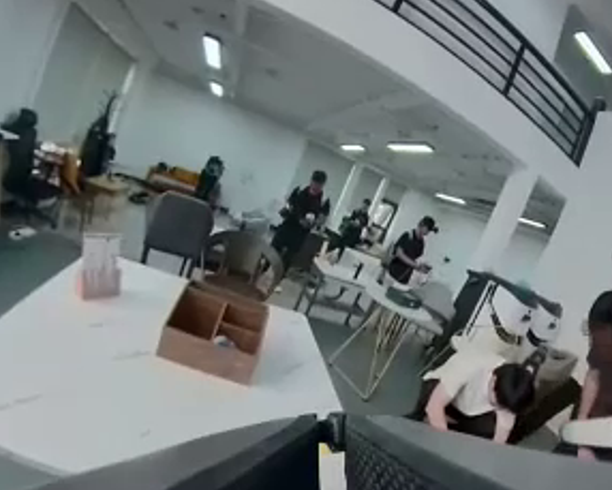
Operator: Looking at this photo, what's the depth of the spot at pixel (227,28)?
Robot: Relative to the camera, the spot at pixel (227,28) sits at a depth of 3.56 m.
Operator: what is distance of the spot at pixel (234,392) to the camera
Robot: The estimated depth of the spot at pixel (234,392) from the camera is 0.59 m.
Operator: I'd like the distance from the camera to the spot at pixel (304,146).
Robot: In camera coordinates, the spot at pixel (304,146) has a depth of 5.94 m.
